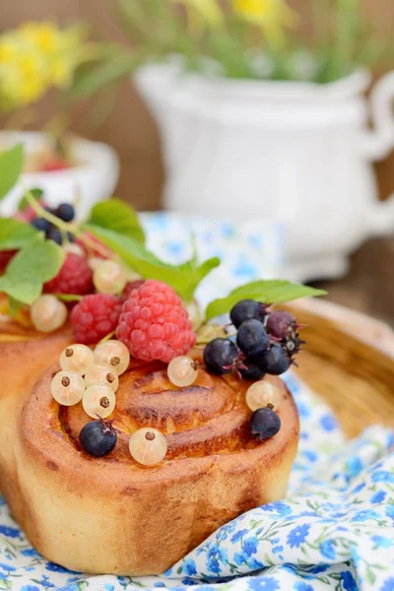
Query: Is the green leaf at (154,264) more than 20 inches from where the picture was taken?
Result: no
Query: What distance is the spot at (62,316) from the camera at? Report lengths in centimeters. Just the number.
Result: 34.7
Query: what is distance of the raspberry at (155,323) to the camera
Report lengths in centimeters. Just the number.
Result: 31.4
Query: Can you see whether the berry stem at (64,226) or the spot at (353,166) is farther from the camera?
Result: spot at (353,166)
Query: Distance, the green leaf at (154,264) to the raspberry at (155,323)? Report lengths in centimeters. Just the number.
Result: 2.9
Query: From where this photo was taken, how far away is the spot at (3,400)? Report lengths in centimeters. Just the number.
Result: 32.7
